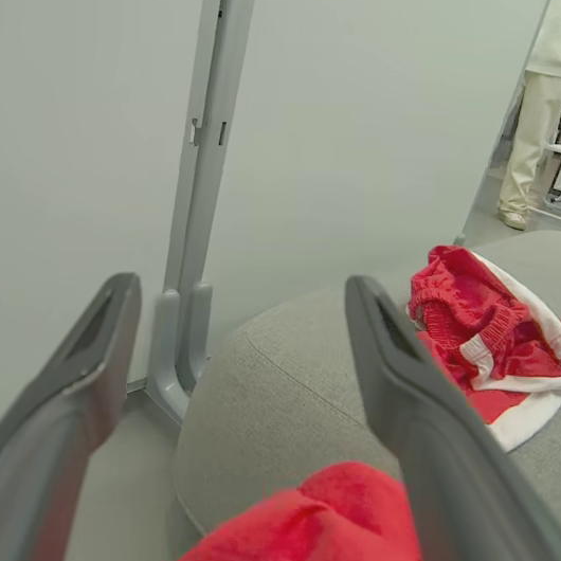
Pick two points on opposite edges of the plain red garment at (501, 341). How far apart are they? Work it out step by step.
True size ≈ 19.7 cm
Endpoints: (431, 251), (556, 412)
Size in pixels = √((556 - 431)² + (412 - 251)²) = 204 px
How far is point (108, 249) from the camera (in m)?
0.687
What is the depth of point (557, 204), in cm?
338.0
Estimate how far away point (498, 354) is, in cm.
44.0
